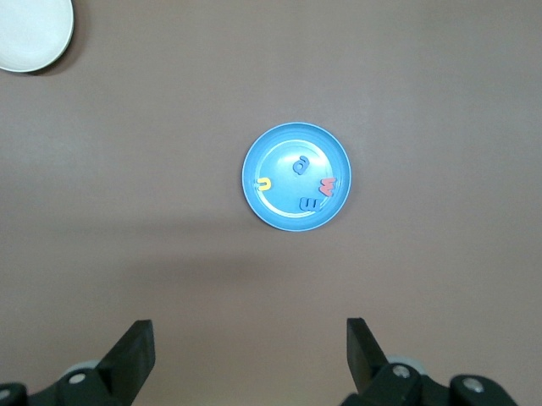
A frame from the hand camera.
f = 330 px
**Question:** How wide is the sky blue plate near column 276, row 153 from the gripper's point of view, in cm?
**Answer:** Best guess: 19.9 centimetres.

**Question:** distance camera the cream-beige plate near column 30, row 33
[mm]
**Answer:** Depth: 585 millimetres.

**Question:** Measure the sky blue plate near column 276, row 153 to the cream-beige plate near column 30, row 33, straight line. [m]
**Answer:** Roughly 0.493 metres.

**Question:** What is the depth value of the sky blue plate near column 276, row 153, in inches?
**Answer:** Estimated at 23.8 inches.

